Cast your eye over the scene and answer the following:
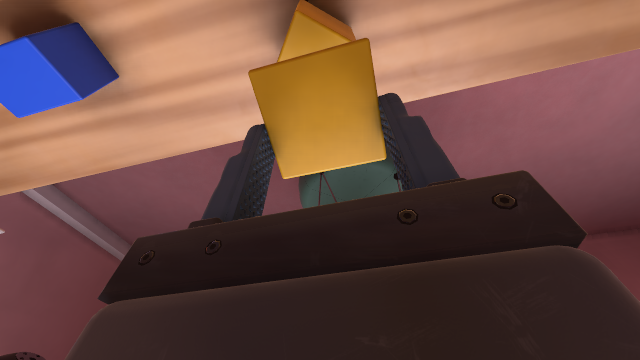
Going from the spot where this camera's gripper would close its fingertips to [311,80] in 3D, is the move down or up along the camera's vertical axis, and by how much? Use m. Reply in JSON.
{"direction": "up", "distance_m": 0.020}

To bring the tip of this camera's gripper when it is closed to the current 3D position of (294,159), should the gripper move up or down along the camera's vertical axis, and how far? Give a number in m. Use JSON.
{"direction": "down", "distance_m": 0.020}

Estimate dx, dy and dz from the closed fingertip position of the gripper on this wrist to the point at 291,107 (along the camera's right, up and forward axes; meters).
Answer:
(-0.018, 0.008, -0.009)

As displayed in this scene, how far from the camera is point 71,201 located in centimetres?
144.7

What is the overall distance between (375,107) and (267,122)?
0.060 meters

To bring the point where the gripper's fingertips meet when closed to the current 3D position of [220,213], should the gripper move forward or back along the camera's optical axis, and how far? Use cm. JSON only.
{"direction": "back", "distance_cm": 5.3}

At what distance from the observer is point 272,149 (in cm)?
15.0

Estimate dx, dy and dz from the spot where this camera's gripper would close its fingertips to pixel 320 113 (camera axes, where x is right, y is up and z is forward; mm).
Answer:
(-2, 4, -9)

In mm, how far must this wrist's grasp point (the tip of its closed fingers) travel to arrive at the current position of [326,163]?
23

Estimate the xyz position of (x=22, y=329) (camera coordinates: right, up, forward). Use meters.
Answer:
(-1.416, -0.711, 1.209)

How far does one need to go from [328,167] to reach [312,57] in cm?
6.0

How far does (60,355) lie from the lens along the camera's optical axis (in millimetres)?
1327

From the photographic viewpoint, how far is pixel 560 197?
4.699 ft

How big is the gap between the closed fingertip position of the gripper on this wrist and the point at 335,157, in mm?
20

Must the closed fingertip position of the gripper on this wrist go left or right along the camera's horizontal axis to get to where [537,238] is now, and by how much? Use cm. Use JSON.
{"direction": "right", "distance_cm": 3.9}

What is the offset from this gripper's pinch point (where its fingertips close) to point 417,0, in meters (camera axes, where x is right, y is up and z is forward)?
(0.080, 0.119, 0.065)

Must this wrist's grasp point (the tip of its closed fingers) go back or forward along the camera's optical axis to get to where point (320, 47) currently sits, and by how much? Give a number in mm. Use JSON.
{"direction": "forward", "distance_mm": 34}

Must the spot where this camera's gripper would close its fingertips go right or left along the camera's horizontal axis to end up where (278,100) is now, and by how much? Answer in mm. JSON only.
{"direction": "left", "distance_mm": 25}

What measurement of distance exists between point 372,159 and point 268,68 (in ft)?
0.248

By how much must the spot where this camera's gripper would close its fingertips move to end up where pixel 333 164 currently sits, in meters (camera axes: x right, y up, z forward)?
(0.006, -0.023, 0.002)
